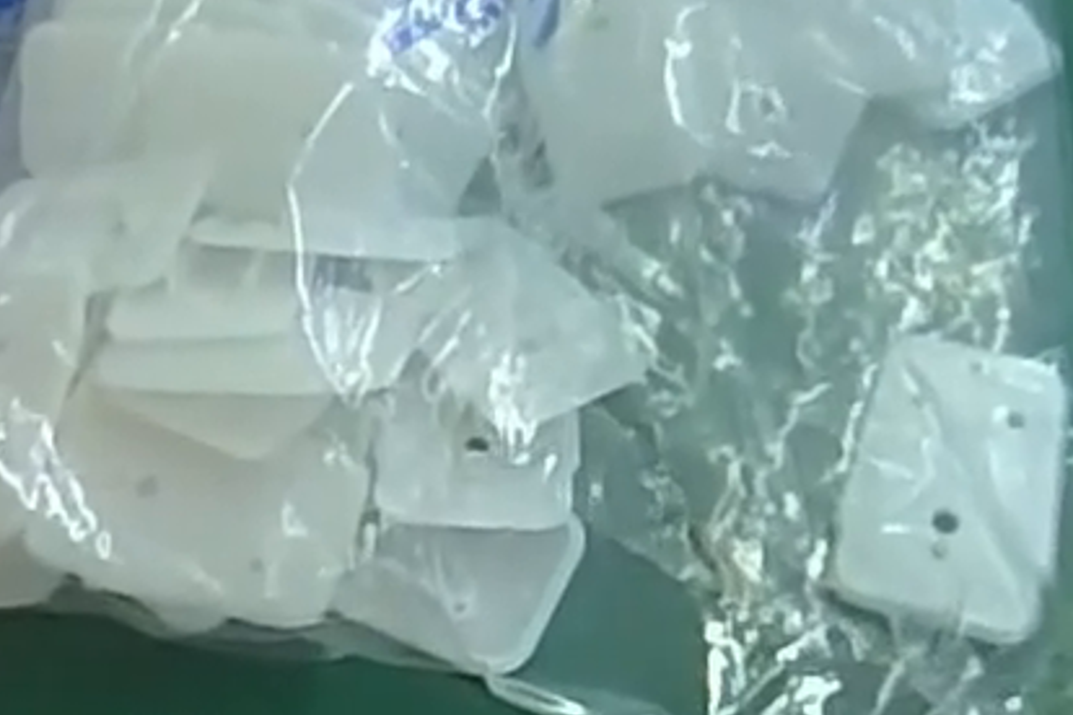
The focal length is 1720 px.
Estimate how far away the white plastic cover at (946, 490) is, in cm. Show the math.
Edge pixels: (990, 350), (921, 623)
True size ≈ 6.1 cm
Apparent size = √((990 - 921)² + (623 - 350)²) = 282 px
Depth = focal length · true size / apparent size = 1720 · 6.1 / 282 = 37.2 cm
